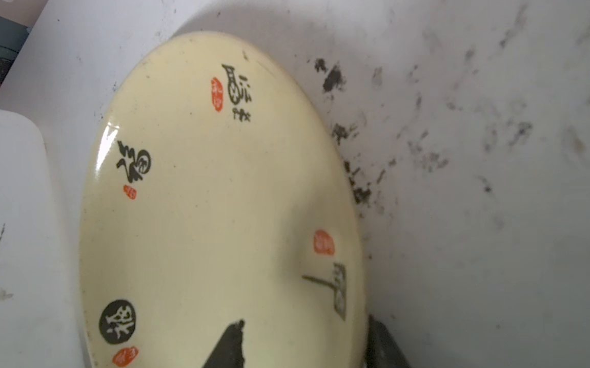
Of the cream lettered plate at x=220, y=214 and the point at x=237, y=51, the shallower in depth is the point at x=237, y=51.
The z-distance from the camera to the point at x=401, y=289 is 9.7 cm.
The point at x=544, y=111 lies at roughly 7.5 cm from the camera.
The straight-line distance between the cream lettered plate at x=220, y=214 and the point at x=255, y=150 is 2.9 cm.
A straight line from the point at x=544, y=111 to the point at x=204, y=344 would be 13.6 cm long.
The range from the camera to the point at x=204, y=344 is 14.4 cm.
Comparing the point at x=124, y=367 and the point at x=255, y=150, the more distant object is the point at x=124, y=367.
